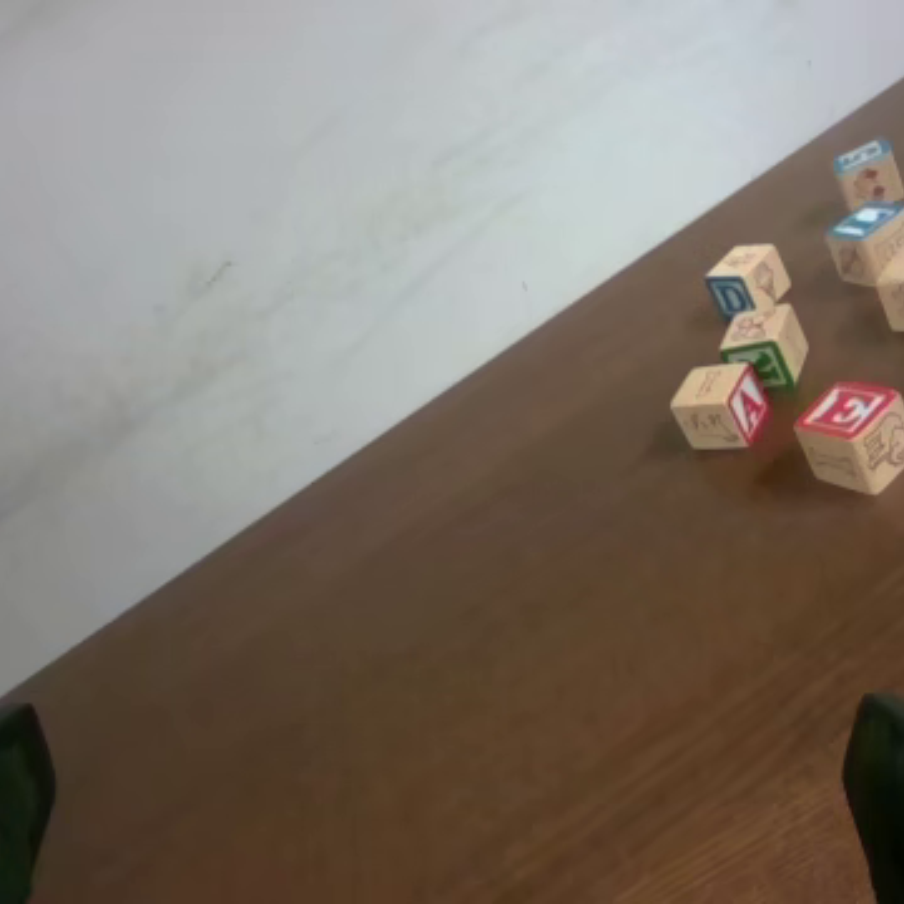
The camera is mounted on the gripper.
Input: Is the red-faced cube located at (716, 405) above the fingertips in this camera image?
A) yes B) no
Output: A
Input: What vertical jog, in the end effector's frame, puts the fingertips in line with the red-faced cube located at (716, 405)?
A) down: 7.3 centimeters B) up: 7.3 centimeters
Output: A
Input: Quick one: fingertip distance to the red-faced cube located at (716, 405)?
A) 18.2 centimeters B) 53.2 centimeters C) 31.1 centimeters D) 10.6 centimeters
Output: C
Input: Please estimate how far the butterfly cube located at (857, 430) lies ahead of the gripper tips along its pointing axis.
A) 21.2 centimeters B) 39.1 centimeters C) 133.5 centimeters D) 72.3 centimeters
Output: A
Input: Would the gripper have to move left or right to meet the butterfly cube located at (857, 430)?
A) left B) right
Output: B
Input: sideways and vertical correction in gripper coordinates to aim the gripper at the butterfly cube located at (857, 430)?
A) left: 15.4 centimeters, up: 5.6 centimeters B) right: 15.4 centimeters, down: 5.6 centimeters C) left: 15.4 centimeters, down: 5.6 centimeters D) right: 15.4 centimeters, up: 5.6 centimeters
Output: B
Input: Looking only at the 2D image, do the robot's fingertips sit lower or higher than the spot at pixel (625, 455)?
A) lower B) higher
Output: A
